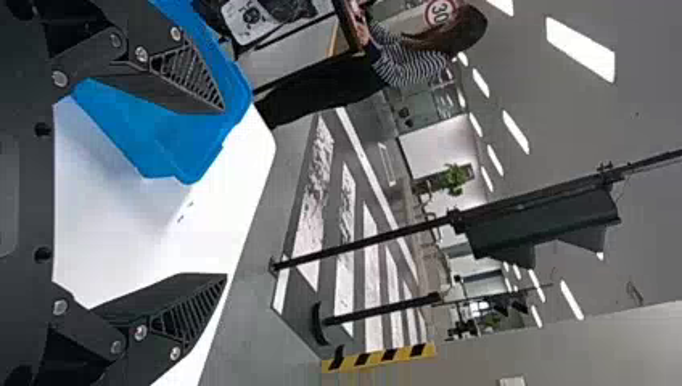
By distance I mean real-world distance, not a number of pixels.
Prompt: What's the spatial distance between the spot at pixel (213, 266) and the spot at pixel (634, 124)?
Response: around 3.49 metres

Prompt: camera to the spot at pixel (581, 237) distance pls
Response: around 1.79 metres

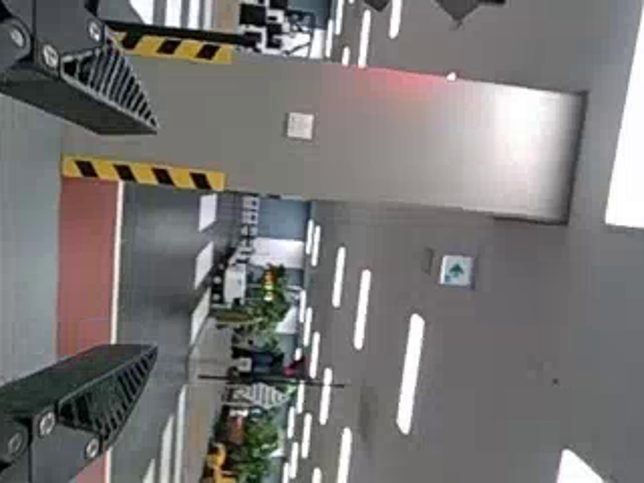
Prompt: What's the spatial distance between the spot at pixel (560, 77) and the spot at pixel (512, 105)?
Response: around 0.55 metres

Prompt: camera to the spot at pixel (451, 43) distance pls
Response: around 4.27 metres

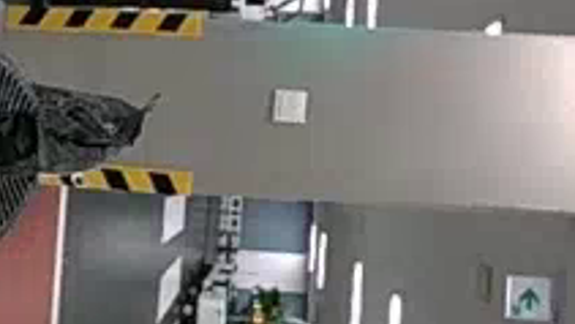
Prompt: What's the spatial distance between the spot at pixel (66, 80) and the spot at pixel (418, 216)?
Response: around 4.53 metres

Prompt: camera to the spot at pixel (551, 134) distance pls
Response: around 2.34 metres

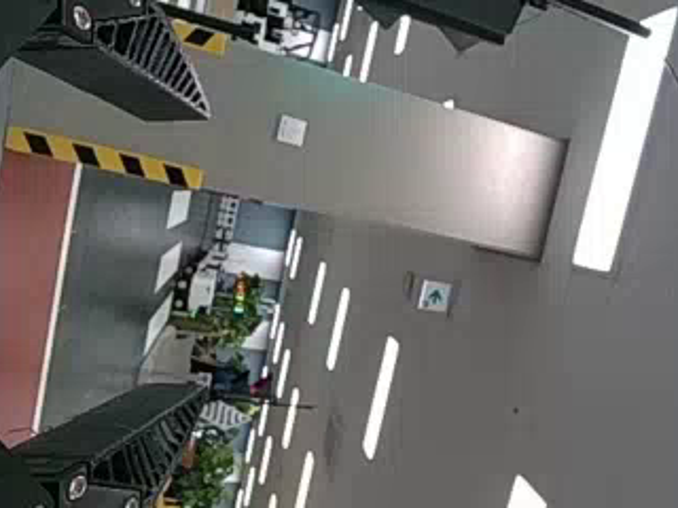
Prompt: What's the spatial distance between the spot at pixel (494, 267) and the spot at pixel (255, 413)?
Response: around 8.03 metres

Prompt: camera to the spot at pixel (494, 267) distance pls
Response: around 3.04 metres

